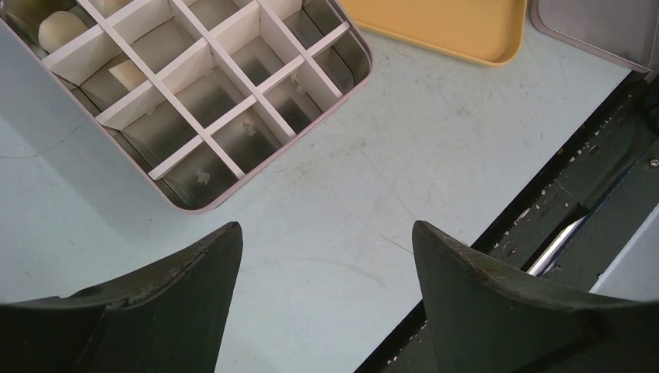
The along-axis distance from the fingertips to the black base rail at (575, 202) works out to 13 cm.
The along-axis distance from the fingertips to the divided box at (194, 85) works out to 15 cm.
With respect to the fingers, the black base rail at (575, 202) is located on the right.
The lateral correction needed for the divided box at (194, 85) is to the left.
